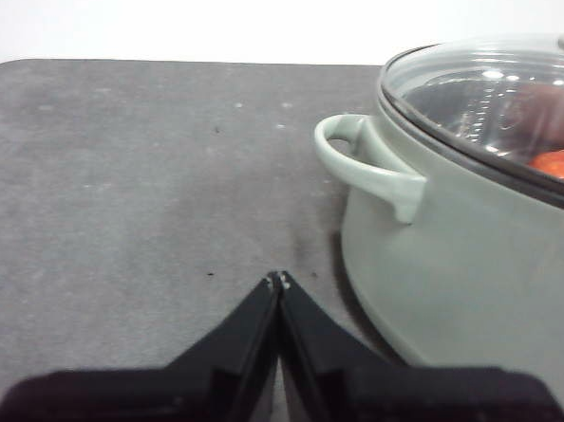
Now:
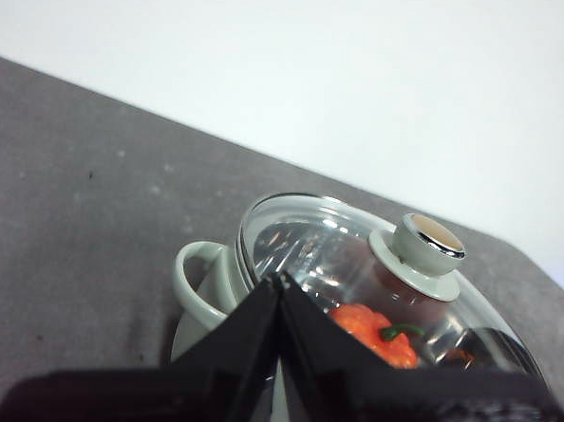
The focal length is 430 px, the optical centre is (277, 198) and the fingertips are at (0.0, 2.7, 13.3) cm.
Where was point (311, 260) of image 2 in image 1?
[480, 127]
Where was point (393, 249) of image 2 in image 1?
out of view
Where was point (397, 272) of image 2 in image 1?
out of view
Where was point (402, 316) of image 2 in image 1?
out of view
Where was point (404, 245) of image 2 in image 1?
out of view
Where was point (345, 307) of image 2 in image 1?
[545, 155]
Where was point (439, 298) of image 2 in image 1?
out of view
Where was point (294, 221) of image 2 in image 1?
[445, 81]
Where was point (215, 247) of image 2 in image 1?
[355, 118]
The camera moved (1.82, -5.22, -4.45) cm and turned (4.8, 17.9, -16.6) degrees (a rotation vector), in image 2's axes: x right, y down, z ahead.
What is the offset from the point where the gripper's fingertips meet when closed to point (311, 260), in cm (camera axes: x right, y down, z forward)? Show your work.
In image 1: (480, 127)
Lens distortion: small
Without the rotation = (480, 127) rotated by (-4.8, -17.9, 16.6) degrees = (339, 205)
Disparity in y = 205 - 260 = -55 px
Pixels from centre = 205 - 198 = 7 px
Depth = (focal length * move down - pixels from centre * move ahead) / disparity = (430 * (-5.22) - 7 * (-4.45)) / (-55) = (-2244.6 - (-31.15)) / (-55) = -2213.45 / (-55) = 40.2 cm
Right of the camera = (x - centre x) * depth / focal length = (311 - 277) * 40.2 / 430 = 3.2 cm
Down from the camera = (y - centre y) * depth / focal length = (260 - 198) * 40.2 / 430 = 5.8 cm
Offset = (right, down, depth) - fingertips = (3.2, 5.8, 40.2) - (0.0, 2.7, 13.3) = (3.2, 3.1, 26.9) cm
If I closed now, would that point be between the fingertips? no
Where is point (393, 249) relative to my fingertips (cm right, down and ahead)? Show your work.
In image 1: out of view, so can't triangulate
Estimated depth: about 28.7 cm
Right of the camera = (x - centre x) * depth / focal length = (393 - 277) * 28.7 / 430 = 7.7 cm
Down from the camera = (y - centre y) * depth / focal length = (249 - 198) * 28.7 / 430 = 3.4 cm
Offset = (right, down, depth) - fingertips = (7.7, 3.4, 28.7) - (0.0, 2.7, 13.3) = (7.7, 0.7, 15.4) cm
If I closed now, would that point be between the fingertips? no
